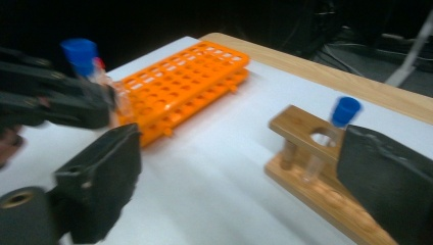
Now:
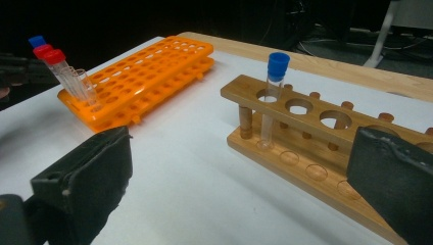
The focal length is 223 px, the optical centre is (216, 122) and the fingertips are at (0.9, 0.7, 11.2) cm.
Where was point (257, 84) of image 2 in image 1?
[311, 120]
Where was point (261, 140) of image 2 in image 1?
[303, 173]
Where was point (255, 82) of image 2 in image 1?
[309, 117]
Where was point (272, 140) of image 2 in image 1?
[315, 176]
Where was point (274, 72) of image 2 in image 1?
[340, 119]
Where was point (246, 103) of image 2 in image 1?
[297, 141]
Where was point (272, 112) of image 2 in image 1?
[326, 157]
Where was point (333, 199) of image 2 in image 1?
out of view
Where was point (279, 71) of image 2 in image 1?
[345, 120]
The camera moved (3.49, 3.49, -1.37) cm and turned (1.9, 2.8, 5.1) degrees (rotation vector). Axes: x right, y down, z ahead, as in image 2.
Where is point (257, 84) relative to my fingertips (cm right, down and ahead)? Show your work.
Match in image 1: (311, 120)
Lens distortion: small
With the camera's turn undone = (311, 120) rotated by (-1.9, -2.8, -5.1) degrees = (298, 120)
Disparity in x = 298 − 257 = 41 px
Pixels from centre = 298 − 216 = 82 px
Depth = (focal length × move right − pixels from centre × move ahead) / disparity = (223 × 3.49 − 82 × (-1.37)) / 41 = (778.27 − (-112.34)) / 41 = 890.61 / 41 = 21.7 cm
Right of the camera = (x − centre x) × depth / focal length = (257 − 216) × 21.7 / 223 = 4.0 cm
Down from the camera = (y − centre y) × depth / focal length = (84 − 122) × 21.7 / 223 = -3.7 cm
Offset = (right, down, depth) − fingertips = (4.0, -3.7, 21.7) − (0.9, 0.7, 11.2) = (3.1, -4.4, 10.5) cm
Between the fingers? no
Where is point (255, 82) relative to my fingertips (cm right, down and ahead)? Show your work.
Match in image 1: (309, 117)
Lens distortion: small
With the camera's turn undone = (309, 117) rotated by (-1.9, -2.8, -5.1) degrees = (296, 117)
Disparity in x = 296 − 255 = 41 px
Pixels from centre = 296 − 216 = 80 px
Depth = (focal length × move right − pixels from centre × move ahead) / disparity = (223 × 3.49 − 80 × (-1.37)) / 41 = (778.27 − (-109.6)) / 41 = 887.87 / 41 = 21.7 cm
Right of the camera = (x − centre x) × depth / focal length = (255 − 216) × 21.7 / 223 = 3.8 cm
Down from the camera = (y − centre y) × depth / focal length = (82 − 122) × 21.7 / 223 = -3.9 cm
Offset = (right, down, depth) − fingertips = (3.8, -3.9, 21.7) − (0.9, 0.7, 11.2) = (2.9, -4.6, 10.5) cm
Between the fingers? no
